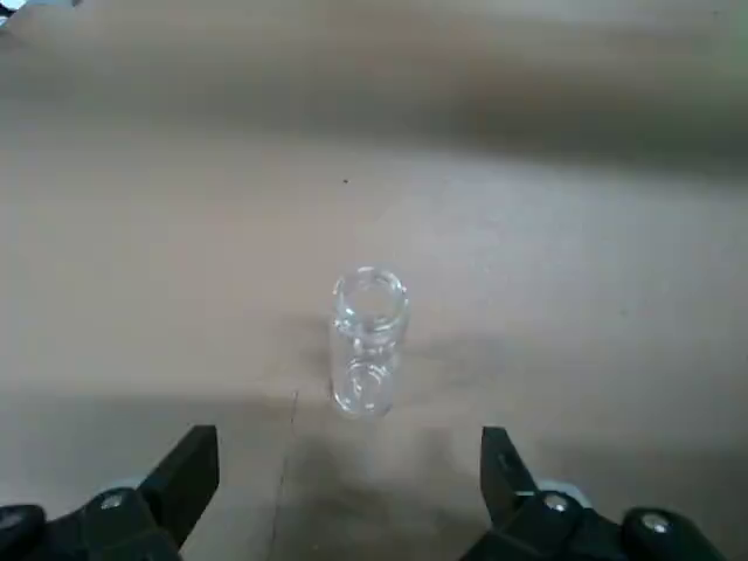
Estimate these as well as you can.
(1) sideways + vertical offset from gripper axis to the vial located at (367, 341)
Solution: The gripper should go 0.2 in to the right and 1.0 in up.
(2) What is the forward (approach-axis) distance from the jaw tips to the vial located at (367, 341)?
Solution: About 1.0 in along the axis.
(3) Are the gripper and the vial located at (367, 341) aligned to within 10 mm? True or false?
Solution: False.
